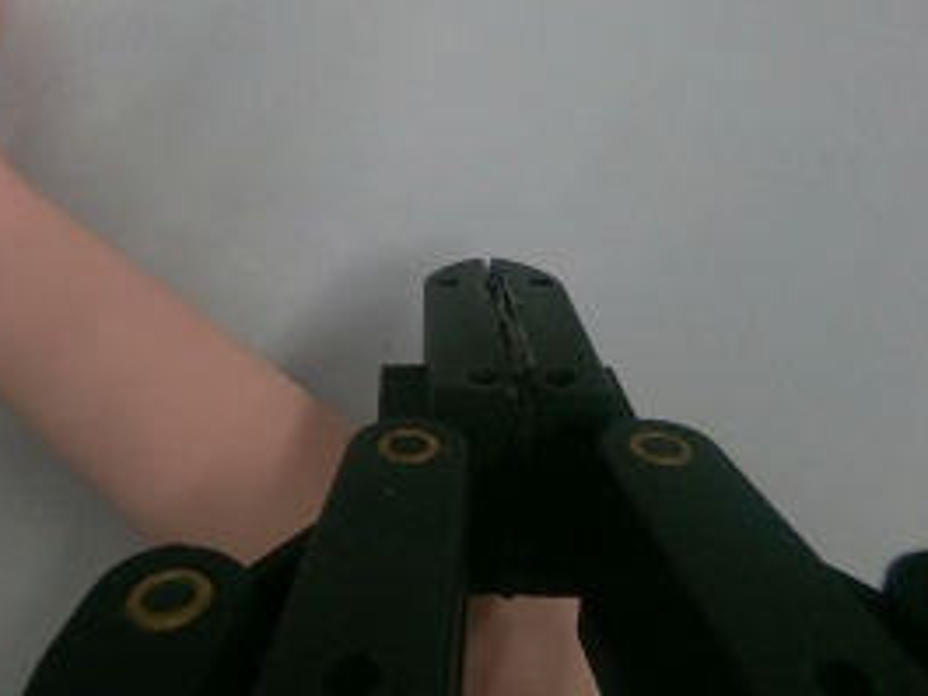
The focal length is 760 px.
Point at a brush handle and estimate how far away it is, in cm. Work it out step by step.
Location: (190, 431)
Endpoints: (25, 417), (142, 273)
Apparent size = sqrt((142 - 25)**2 + (417 - 273)**2) = 186 px
Real size ~ 2.0 cm
Distance = focal length * real size / apparent size = 760 * 2.0 / 186 = 8.2 cm
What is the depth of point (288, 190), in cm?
12.5
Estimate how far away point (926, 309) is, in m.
0.14
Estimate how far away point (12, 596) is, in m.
0.10
